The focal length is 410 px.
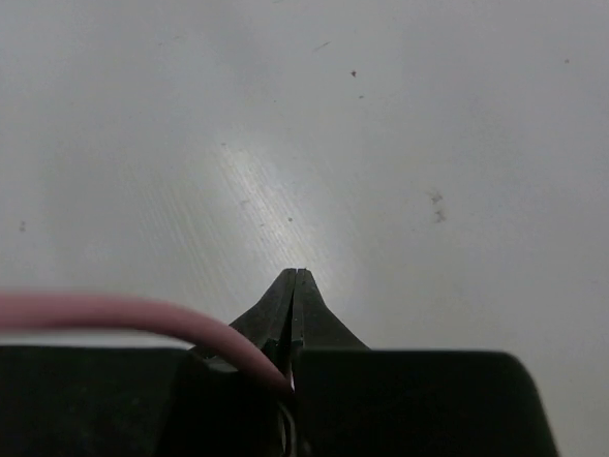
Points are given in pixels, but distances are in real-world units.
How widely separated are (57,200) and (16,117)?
0.313ft

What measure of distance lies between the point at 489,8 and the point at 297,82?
18.4 centimetres

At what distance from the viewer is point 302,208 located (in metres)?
0.321

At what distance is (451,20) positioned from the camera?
1.162 ft

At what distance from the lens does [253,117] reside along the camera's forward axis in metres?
0.345

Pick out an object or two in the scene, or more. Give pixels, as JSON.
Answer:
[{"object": "cord", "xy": [128, 313]}]

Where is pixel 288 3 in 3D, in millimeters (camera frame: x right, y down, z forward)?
(-14, -208, 373)

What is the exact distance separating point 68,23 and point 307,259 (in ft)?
1.070

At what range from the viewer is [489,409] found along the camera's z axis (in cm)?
3.1

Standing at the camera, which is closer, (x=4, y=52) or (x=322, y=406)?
(x=322, y=406)

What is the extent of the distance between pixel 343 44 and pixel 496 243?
0.213 m

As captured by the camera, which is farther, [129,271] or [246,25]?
[246,25]

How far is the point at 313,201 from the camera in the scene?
1.056 feet

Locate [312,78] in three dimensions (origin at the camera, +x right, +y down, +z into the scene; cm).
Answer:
(0.7, -13.0, 35.1)

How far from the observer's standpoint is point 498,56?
34.1 cm

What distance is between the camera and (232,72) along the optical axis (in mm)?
359

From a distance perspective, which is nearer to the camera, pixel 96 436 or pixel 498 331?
pixel 96 436

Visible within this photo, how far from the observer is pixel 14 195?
0.345 metres
